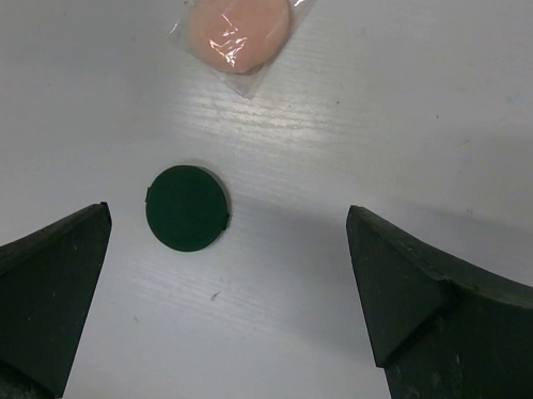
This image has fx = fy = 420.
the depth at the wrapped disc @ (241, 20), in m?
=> 0.234 meters
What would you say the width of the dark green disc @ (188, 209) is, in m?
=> 0.053 meters
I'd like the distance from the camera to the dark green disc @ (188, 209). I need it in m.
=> 0.249 meters
